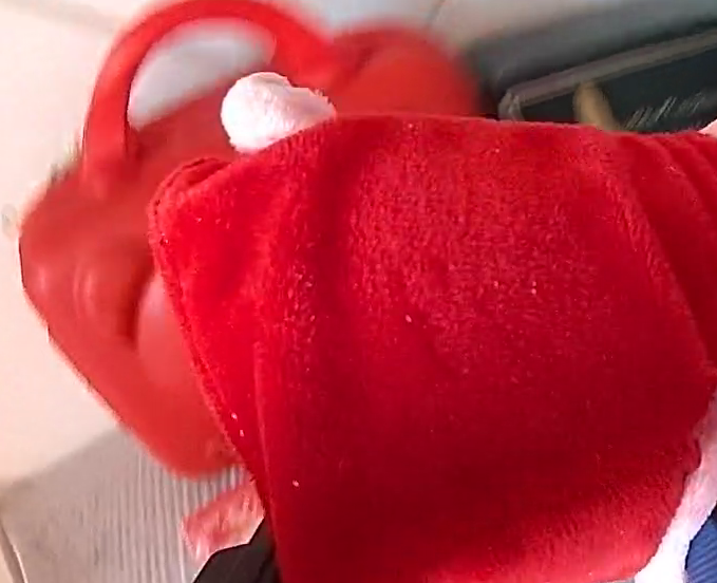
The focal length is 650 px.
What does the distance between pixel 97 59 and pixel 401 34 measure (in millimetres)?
229

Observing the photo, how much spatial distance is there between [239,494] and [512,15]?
0.444 metres

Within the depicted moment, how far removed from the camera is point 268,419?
3.34 inches

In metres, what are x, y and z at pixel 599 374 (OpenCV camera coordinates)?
(0.032, 0.011, 0.083)

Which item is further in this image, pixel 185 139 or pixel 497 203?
pixel 185 139

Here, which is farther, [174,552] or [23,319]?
[23,319]

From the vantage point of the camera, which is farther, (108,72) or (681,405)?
(108,72)

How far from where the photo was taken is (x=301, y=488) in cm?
8.4

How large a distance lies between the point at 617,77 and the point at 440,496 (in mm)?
411

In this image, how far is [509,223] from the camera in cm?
8.9

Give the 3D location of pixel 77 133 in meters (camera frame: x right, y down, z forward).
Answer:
(-0.215, -0.116, 0.446)

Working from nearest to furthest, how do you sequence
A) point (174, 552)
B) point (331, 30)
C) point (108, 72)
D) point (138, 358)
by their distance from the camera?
point (108, 72) → point (138, 358) → point (174, 552) → point (331, 30)

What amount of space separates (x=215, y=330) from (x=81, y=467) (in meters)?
0.520

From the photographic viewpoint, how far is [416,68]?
33.6cm

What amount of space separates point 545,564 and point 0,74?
0.477 metres

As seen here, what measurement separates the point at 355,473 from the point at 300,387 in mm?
13

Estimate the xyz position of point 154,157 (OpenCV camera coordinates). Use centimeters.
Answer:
(-11.3, -7.2, 33.8)

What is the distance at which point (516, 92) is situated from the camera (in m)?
0.411

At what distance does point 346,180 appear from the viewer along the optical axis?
0.304 feet

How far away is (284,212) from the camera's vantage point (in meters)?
0.091

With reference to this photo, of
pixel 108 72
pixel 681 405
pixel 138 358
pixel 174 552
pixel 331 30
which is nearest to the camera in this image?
pixel 681 405

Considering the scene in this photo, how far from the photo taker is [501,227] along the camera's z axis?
8.9cm

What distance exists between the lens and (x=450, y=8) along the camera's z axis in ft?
1.660
